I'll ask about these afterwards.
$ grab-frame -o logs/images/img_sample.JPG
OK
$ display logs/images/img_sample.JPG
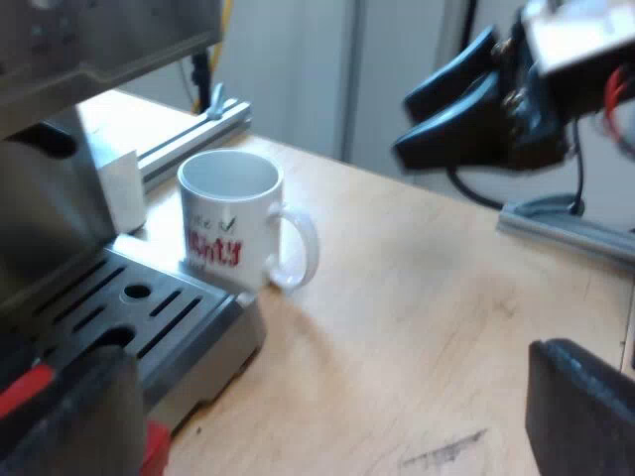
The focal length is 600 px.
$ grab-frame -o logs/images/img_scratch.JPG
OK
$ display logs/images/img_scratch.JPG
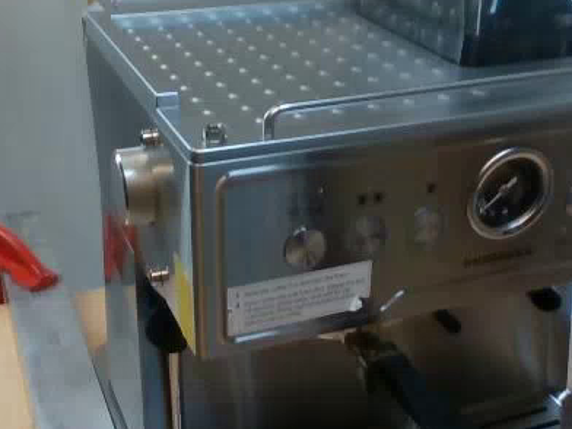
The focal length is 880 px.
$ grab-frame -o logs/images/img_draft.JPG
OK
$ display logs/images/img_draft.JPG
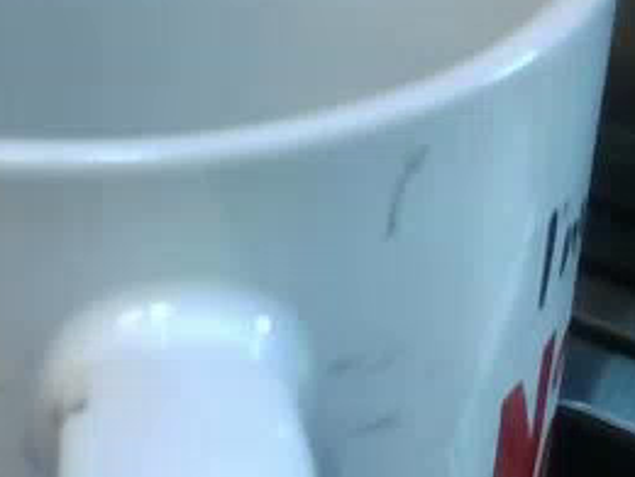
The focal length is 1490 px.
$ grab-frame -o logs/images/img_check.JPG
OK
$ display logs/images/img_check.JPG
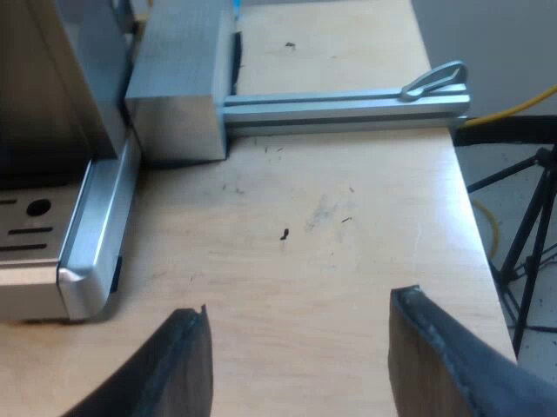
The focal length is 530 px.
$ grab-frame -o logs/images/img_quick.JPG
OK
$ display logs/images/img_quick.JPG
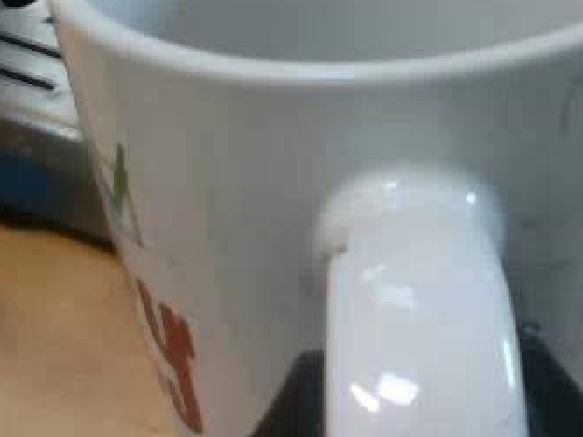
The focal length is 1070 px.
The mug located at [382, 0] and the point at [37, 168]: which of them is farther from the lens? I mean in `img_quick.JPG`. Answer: The point at [37, 168] is further away.
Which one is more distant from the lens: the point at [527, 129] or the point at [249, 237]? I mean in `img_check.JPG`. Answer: The point at [527, 129], by depth.
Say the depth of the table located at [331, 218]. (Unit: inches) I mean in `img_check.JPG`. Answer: Somewhere near 18.6in.
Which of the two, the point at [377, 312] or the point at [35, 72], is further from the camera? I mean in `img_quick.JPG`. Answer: It would be the point at [35, 72].
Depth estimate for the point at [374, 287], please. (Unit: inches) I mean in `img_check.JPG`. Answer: 16.6in.
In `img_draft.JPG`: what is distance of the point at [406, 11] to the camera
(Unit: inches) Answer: About 6.3in.
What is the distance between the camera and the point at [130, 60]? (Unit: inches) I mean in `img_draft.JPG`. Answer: Maybe 6.9in.
